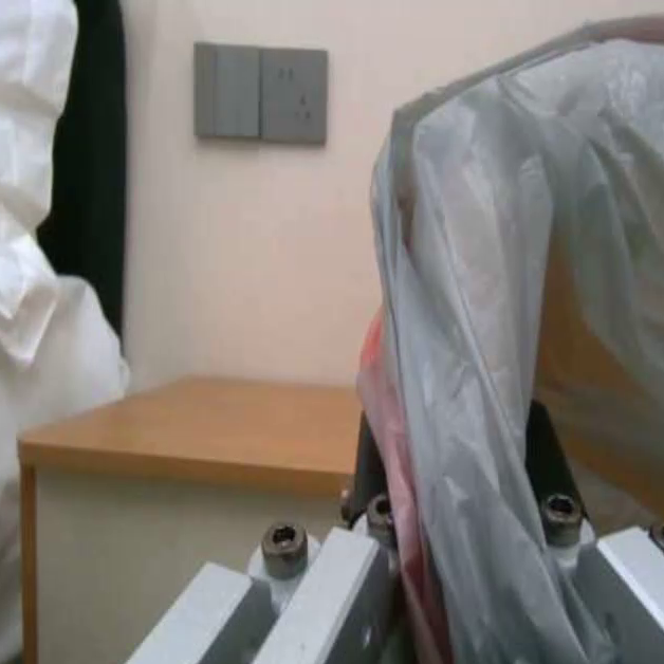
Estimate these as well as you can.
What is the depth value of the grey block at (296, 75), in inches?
It's roughly 25.9 inches from the lens.
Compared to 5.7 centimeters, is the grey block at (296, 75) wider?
yes
